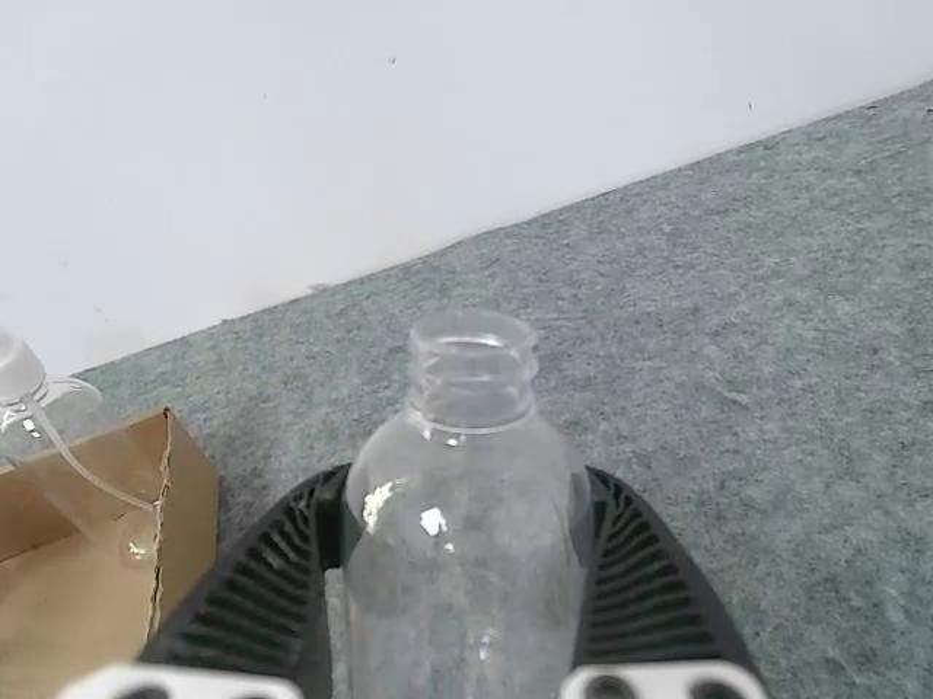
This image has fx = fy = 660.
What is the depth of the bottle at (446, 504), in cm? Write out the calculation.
True size ≈ 4.4 cm
Edges: (344, 504), (591, 504)
Size in pixels = 591 - 344 = 247 px
Distance from the camera = focal length * true size / size in pixels = 660 * 4.4 / 247 = 11.8 cm
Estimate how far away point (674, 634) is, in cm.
8.6
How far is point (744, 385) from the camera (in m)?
0.309
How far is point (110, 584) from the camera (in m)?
0.311
